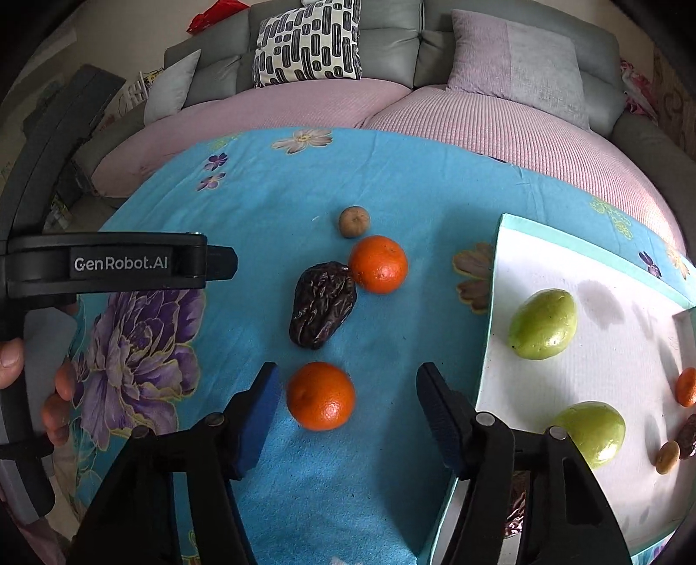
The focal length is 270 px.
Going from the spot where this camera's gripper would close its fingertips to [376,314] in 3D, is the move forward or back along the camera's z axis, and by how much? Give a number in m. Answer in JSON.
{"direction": "forward", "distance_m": 0.041}

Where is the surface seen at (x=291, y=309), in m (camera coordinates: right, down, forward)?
(-0.037, 0.007, 0.177)

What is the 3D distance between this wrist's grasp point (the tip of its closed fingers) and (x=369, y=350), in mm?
31

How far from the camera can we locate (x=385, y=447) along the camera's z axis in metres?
0.12

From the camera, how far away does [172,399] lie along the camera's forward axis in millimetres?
145

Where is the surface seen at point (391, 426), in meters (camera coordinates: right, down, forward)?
(0.024, 0.068, 0.130)

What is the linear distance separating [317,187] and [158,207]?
0.754ft

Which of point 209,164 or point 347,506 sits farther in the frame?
point 209,164

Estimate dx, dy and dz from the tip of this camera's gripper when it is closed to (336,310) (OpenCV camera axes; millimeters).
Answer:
(-7, -30, 20)

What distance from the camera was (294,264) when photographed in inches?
7.93

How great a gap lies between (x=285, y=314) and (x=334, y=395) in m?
0.07

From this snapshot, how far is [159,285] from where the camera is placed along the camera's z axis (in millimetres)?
73

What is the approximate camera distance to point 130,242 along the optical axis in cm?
6.4

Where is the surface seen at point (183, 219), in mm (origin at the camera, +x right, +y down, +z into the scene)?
(-190, -93, 259)

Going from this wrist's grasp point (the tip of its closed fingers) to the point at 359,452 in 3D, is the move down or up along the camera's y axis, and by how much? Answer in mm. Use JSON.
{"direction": "down", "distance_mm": 44}

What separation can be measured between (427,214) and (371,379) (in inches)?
6.00

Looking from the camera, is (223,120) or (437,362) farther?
(223,120)

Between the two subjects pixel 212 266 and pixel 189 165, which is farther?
pixel 189 165

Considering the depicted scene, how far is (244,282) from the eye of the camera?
0.641 feet

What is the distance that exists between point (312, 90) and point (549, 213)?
64.6cm

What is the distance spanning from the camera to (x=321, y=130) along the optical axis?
0.34m

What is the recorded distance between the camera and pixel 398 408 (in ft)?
0.44

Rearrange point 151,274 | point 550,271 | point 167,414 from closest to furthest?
point 151,274
point 167,414
point 550,271

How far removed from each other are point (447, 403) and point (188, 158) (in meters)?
0.51

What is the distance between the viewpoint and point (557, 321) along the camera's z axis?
11.1 centimetres

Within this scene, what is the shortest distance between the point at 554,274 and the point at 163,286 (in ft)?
0.81

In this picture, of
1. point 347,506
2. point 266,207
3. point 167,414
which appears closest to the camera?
point 347,506
